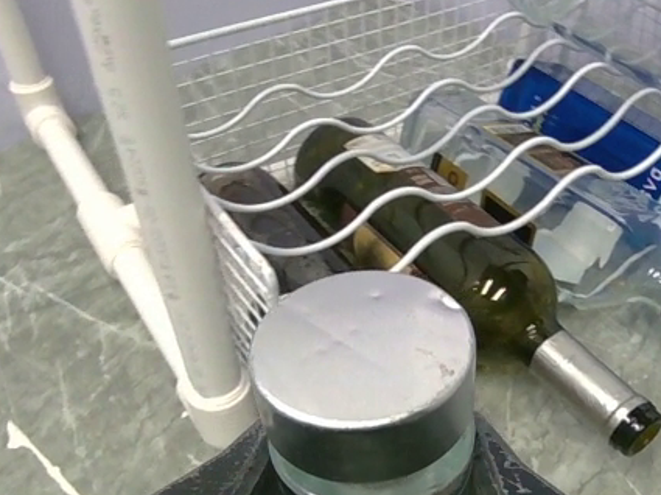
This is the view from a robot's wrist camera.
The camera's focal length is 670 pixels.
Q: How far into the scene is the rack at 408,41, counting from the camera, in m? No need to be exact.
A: Approximately 0.46 m.
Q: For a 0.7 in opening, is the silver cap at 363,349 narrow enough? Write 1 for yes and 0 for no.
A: 0
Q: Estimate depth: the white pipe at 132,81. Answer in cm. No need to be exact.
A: Approximately 21 cm.
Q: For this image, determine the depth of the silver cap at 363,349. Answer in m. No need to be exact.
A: Approximately 0.10 m.
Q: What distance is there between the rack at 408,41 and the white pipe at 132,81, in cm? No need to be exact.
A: Approximately 29 cm.
